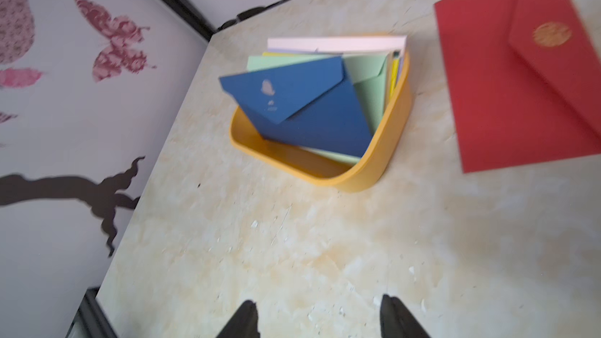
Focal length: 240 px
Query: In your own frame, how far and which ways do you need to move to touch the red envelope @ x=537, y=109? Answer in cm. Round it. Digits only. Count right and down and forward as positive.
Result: [19, -4, 15]
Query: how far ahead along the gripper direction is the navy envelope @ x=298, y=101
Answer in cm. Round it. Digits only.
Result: 18
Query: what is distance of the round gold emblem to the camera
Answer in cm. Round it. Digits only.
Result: 22
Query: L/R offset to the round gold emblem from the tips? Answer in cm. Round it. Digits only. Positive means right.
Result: 21
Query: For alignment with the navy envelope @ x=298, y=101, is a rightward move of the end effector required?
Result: nope
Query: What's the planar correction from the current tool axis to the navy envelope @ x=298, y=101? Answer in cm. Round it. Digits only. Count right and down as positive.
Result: [-2, -4]
